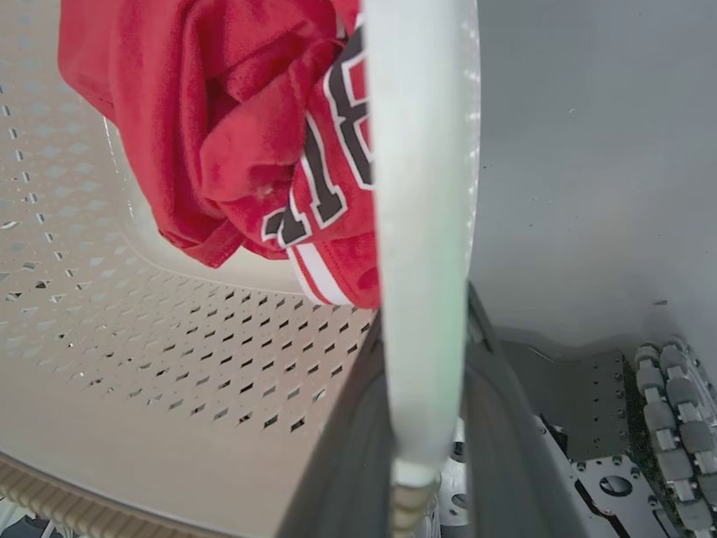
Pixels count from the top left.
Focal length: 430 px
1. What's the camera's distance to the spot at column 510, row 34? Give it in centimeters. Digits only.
36.2
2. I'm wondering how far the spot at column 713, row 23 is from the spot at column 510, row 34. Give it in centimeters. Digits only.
16.2
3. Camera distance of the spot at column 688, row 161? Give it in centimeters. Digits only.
33.6
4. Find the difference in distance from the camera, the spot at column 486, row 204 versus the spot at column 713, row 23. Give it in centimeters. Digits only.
15.4
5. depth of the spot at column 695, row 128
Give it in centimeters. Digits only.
32.4
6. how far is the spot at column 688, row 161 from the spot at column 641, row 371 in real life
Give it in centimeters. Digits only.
19.4
